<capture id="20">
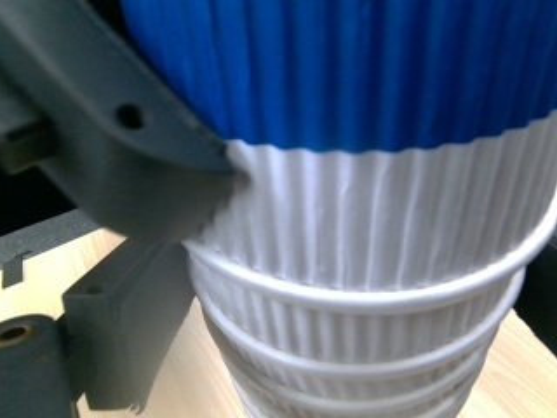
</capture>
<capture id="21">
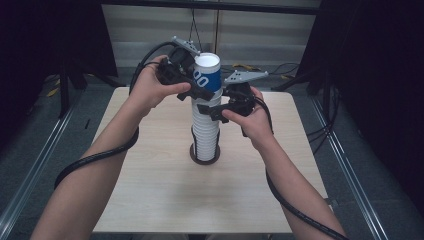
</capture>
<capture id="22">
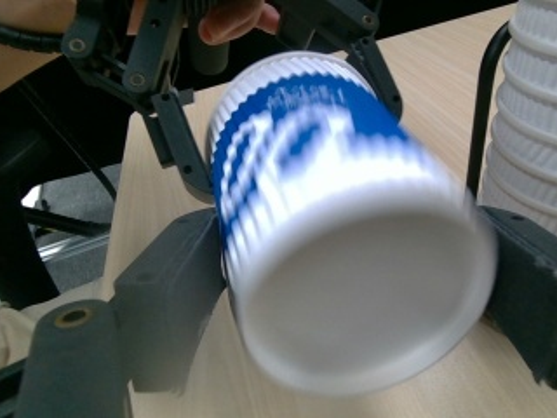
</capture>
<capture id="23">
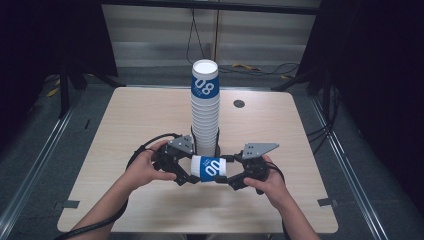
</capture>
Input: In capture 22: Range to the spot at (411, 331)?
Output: 7.9cm
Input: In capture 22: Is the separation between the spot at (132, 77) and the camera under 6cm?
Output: no
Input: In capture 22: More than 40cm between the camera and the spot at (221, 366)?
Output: no
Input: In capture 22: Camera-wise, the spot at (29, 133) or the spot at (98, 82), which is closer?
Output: the spot at (98, 82)
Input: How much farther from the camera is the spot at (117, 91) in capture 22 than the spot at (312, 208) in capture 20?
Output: 9.3cm
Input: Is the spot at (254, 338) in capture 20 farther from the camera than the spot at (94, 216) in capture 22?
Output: no
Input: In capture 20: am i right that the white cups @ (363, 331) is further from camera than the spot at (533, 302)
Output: no
